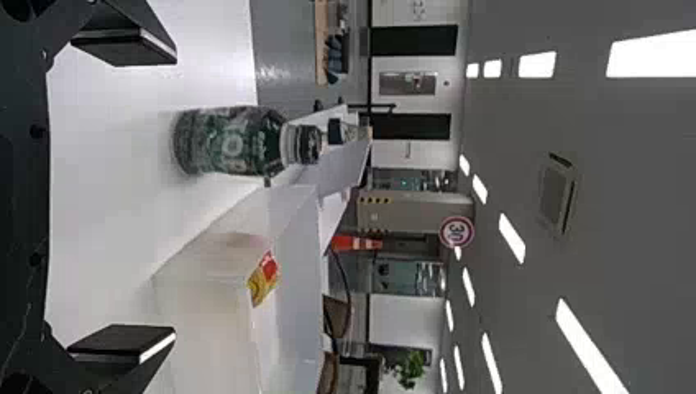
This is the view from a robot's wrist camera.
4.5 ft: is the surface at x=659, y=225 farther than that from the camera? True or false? true
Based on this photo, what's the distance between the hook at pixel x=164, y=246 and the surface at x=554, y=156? I don't see any hook in this image.
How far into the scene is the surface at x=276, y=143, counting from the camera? Maybe 1 ft.
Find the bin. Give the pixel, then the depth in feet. x=204, y=288, 1 ft
